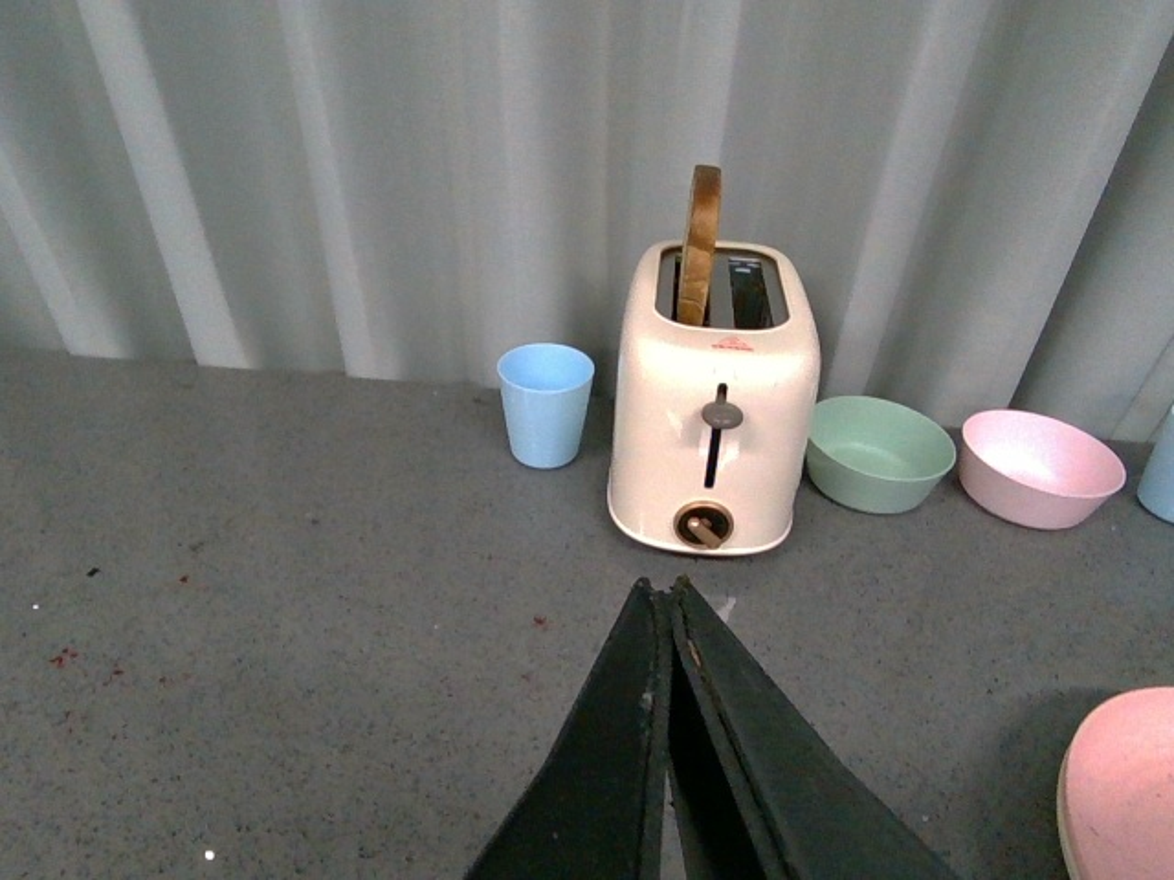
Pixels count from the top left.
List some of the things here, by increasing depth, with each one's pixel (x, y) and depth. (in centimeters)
- pink plate: [1116, 787], 37.6 cm
- cream toaster: [712, 418], 42.3 cm
- blue cup: [1156, 486], 59.2 cm
- pink bowl: [1024, 468], 63.0 cm
- blue cup: [545, 387], 63.4 cm
- green bowl: [870, 455], 65.0 cm

